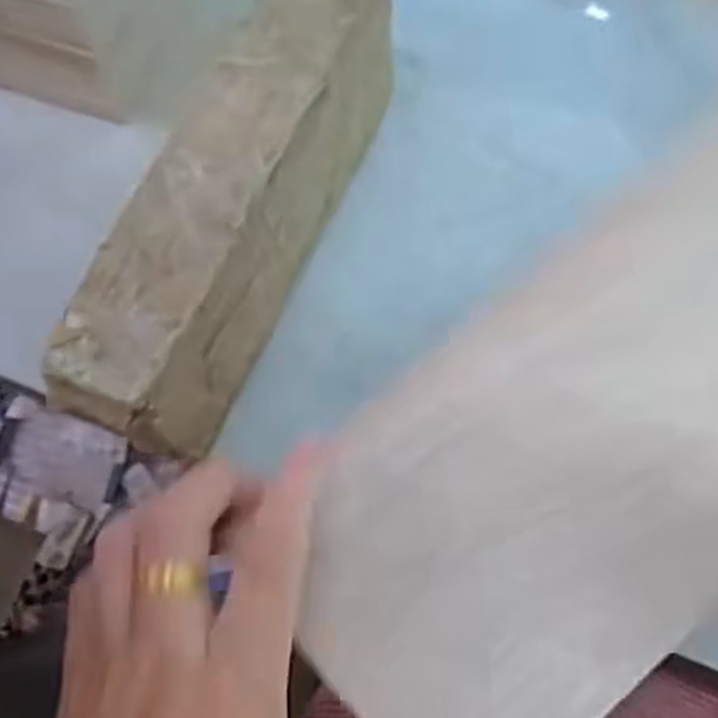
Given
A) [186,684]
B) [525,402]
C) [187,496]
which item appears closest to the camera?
[186,684]

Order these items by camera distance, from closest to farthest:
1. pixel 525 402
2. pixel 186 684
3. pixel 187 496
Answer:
pixel 186 684 → pixel 187 496 → pixel 525 402

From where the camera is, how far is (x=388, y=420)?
0.313 m

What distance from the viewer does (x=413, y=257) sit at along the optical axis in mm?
438

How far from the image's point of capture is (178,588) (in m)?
0.269

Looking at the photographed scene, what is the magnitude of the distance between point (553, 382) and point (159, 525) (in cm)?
14.0

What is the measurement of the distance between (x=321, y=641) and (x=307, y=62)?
20.6 centimetres

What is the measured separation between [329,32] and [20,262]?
197 mm

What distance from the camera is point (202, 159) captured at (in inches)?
13.11

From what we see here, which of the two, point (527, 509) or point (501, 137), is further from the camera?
point (501, 137)

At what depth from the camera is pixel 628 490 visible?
0.307 meters

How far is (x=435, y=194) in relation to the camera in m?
0.442

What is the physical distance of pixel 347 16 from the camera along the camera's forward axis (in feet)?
1.154

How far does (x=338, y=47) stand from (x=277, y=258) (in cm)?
8.6

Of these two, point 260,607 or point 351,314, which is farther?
point 351,314

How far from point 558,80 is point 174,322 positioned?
0.244m

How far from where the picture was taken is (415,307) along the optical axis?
1.422 feet

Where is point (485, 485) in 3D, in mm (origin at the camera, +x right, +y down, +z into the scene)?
(43, 43, 309)

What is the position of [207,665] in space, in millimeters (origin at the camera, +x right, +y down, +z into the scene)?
(-43, 86, 257)

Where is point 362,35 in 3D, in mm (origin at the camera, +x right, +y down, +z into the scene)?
(1, -130, 368)

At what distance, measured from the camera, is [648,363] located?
0.323 m

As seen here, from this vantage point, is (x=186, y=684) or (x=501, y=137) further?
(x=501, y=137)

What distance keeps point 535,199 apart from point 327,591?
0.756 feet
